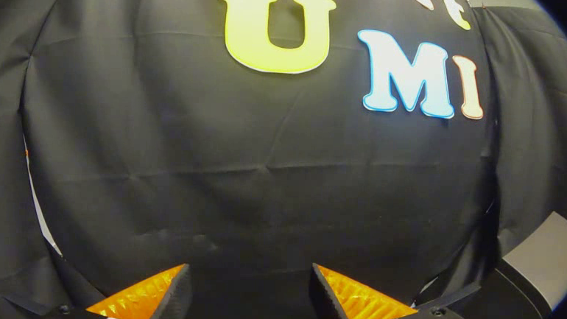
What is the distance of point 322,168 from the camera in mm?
629

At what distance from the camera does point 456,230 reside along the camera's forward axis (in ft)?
2.715

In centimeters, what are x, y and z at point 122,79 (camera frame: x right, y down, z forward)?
(-34.6, -21.5, 41.9)

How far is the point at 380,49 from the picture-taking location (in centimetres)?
61.1

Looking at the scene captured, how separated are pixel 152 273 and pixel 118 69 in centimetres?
60.5

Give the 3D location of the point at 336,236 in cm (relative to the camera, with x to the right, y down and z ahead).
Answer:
(16.5, 26.1, 67.8)

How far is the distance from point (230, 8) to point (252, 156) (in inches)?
17.67

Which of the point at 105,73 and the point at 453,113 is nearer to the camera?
the point at 105,73

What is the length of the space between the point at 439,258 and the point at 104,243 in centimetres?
126.5

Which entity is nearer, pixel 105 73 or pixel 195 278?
pixel 105 73

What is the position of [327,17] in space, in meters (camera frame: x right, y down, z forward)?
(0.136, -0.463, 0.562)

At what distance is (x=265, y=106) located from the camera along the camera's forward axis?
56.6 cm

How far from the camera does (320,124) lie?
60.9 centimetres

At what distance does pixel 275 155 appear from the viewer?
59.3 centimetres

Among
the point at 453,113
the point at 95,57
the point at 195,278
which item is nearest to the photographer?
the point at 95,57

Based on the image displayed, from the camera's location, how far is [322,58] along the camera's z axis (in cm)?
58.2

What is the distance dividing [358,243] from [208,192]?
49.9 cm

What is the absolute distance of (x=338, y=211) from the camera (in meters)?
0.662

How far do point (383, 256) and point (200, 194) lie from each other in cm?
66.4

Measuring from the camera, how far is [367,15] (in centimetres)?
58.3

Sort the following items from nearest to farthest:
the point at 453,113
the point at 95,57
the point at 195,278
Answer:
the point at 95,57 → the point at 195,278 → the point at 453,113

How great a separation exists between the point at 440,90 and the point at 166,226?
38.51 inches

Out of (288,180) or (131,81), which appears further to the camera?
(288,180)
